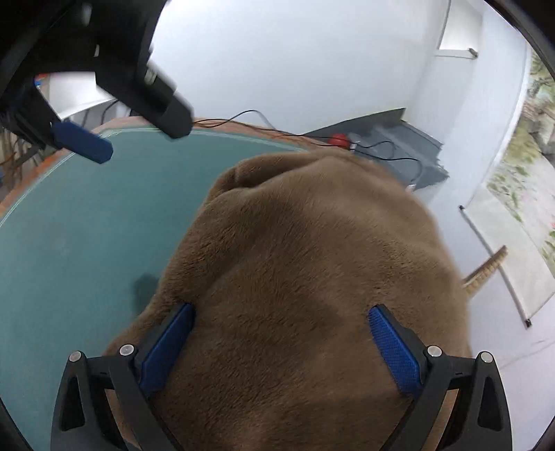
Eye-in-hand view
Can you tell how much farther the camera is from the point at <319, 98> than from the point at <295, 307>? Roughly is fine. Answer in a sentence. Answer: The gap is 148 centimetres.
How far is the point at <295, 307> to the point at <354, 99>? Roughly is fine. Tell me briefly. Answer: roughly 213 centimetres
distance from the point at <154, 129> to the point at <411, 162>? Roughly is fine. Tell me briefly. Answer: Close to 153 centimetres.
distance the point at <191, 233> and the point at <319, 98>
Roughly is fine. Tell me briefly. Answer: Estimated: 200 centimetres.
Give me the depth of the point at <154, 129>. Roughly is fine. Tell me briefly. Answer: 44 centimetres, roughly.
